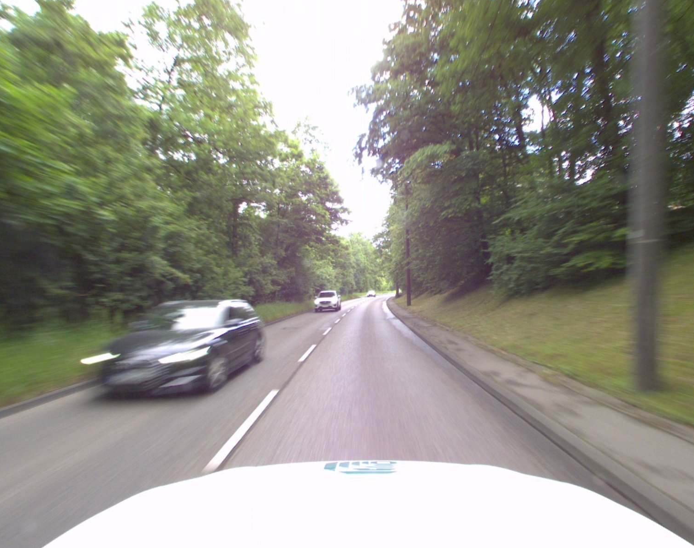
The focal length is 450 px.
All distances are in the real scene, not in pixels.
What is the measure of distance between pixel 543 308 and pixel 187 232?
11581mm

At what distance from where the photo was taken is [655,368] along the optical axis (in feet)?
17.4

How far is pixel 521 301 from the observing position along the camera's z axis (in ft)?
50.5

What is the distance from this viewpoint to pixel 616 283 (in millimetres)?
11290

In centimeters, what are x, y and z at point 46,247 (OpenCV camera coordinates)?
(-680, -57, 1028)

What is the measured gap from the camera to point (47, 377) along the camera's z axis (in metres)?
7.04

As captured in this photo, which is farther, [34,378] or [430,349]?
[430,349]

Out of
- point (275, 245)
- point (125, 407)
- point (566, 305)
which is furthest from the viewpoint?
point (275, 245)

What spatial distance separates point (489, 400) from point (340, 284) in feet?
227

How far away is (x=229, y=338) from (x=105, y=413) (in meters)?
2.44

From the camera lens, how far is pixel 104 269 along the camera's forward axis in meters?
11.2

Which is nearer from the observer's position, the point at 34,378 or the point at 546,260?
the point at 34,378

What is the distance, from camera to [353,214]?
39900mm

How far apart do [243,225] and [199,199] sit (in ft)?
28.4

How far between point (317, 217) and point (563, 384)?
3545cm

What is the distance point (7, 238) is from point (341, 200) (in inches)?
1261

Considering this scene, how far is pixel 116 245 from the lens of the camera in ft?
37.4

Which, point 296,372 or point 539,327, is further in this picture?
point 539,327

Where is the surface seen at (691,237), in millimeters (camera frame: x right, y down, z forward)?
(9019, -921, 11599)

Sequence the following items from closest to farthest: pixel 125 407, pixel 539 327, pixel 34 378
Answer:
pixel 125 407
pixel 34 378
pixel 539 327

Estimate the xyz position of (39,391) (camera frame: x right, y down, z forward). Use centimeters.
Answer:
(-464, 176, 678)

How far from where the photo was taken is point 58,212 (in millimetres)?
9588

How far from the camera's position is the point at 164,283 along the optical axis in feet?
50.2
